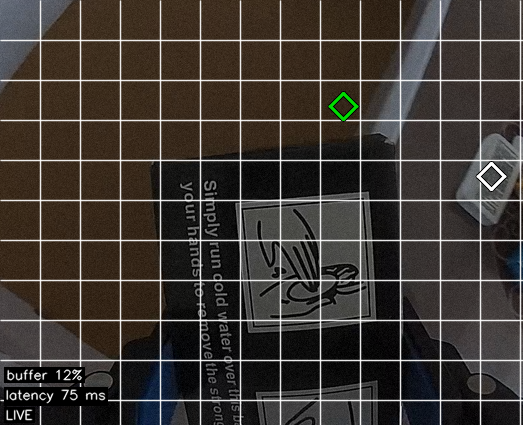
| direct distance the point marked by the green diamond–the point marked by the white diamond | 156 millimetres |
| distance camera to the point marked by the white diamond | 332 millimetres |
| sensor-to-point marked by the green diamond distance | 337 millimetres |
